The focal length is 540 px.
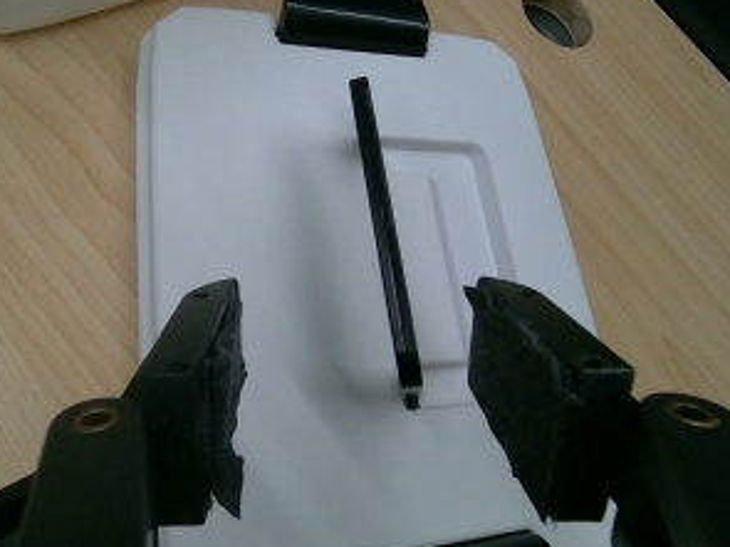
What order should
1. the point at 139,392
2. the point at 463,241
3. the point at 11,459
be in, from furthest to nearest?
the point at 463,241
the point at 11,459
the point at 139,392

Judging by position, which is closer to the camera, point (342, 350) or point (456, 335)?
point (342, 350)

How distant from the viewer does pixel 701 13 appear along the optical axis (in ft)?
5.42

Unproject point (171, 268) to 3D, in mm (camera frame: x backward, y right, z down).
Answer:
(-176, -65, -2)

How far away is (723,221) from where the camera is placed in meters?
0.33

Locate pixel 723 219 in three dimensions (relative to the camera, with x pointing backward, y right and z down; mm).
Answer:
(-331, 205, -31)

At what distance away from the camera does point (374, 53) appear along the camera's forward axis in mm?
245

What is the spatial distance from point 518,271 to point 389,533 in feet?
0.38

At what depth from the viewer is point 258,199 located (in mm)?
197

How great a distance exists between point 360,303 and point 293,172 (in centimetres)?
5.7

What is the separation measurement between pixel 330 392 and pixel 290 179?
0.08m

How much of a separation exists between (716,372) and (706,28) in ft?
5.67

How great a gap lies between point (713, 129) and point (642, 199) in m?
0.09

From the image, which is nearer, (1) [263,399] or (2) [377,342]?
(1) [263,399]

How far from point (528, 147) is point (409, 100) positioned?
60mm

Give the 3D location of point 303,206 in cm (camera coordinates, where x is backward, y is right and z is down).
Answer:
(-20.3, -2.4, -2.5)

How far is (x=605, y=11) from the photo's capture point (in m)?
0.36

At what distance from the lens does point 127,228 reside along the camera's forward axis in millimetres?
202

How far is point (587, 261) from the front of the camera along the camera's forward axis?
0.28 metres

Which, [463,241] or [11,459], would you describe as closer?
[11,459]

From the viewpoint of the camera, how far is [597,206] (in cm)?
29.5

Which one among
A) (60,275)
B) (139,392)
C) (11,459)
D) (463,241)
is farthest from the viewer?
(463,241)

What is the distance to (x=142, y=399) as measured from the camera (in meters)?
0.07
